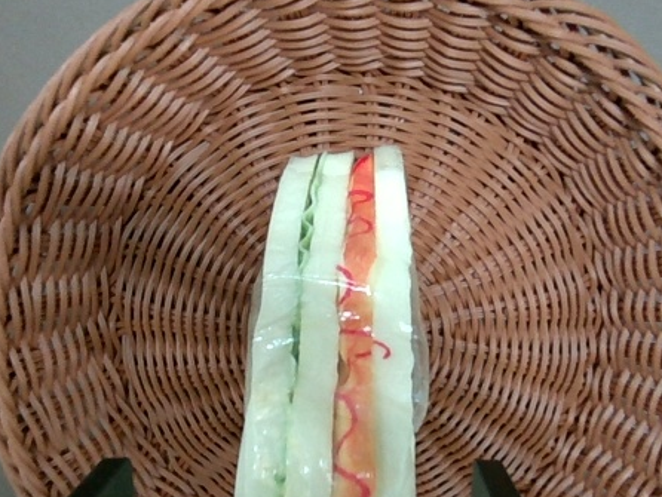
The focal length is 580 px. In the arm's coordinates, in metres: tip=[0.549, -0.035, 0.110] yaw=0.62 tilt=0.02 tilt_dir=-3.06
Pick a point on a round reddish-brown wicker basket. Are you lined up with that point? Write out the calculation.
Round reddish-brown wicker basket: at (581, 254)
Going straight down, the gripper lands at: (307, 469)
Offset right in the image ~ 0.112 m
Offset up in the image ~ 0.050 m
Image right, in the arm's axes = (cos(yaw), sin(yaw)) = (cos(0.62), sin(0.62)) = (0.814, 0.581)
Image up, in the arm's axes = (-sin(yaw), cos(yaw)) = (-0.581, 0.814)
Move = offset right * image right + offset up * image up = 0.112 * (0.814, 0.581) + 0.050 * (-0.581, 0.814) = (0.062, 0.106) m
Goal = tip + move = (0.549, -0.035) + (0.062, 0.106) = (0.611, 0.071) m
Distance to move = sqrt(0.062**2 + 0.106**2) = 0.123 m
Lined up (within 0.02 m)? 0.123 >= 0.02, so no
